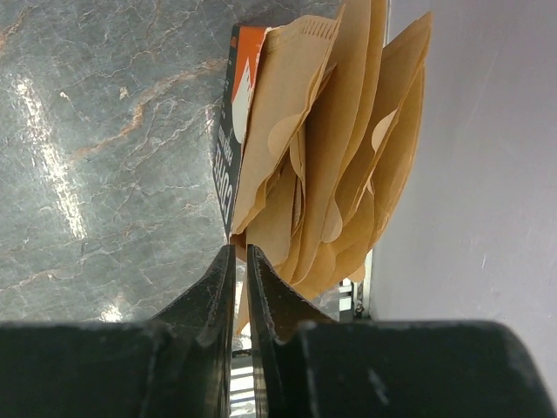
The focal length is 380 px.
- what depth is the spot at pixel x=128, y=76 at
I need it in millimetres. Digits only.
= 296
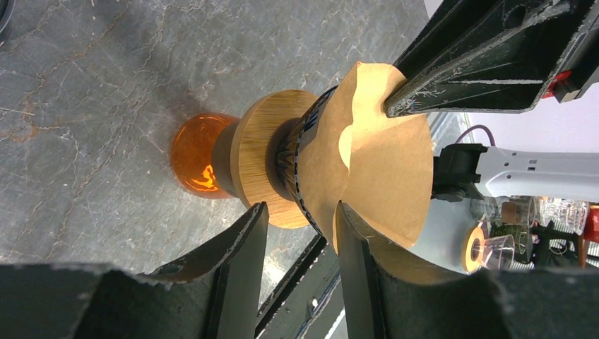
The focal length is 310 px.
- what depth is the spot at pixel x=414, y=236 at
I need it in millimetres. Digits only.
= 191
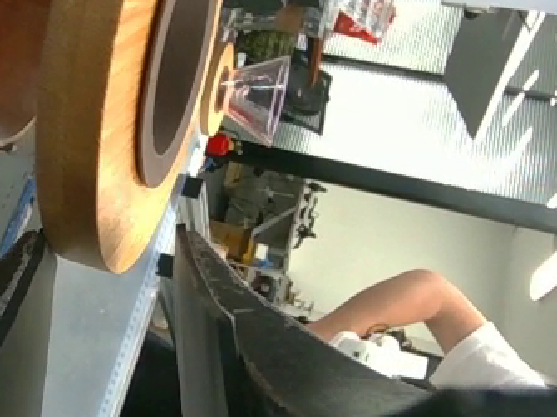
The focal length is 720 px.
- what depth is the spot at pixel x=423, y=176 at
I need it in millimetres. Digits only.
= 4422
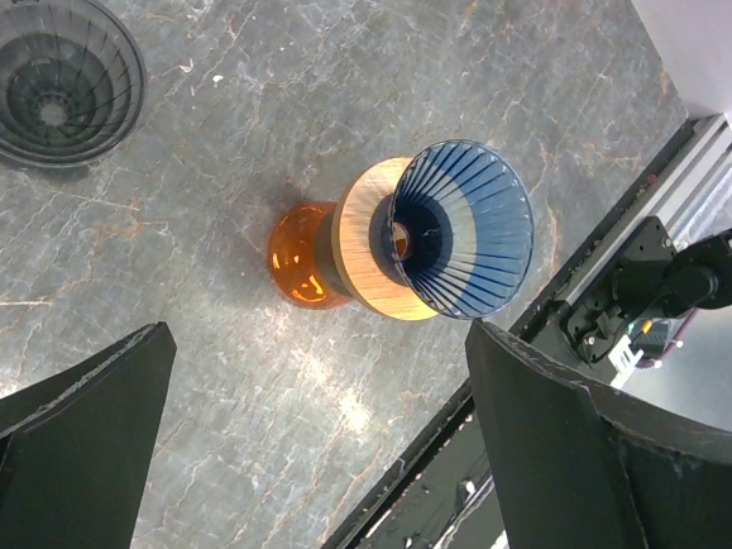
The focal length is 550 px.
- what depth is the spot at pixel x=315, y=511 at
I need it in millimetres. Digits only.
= 456
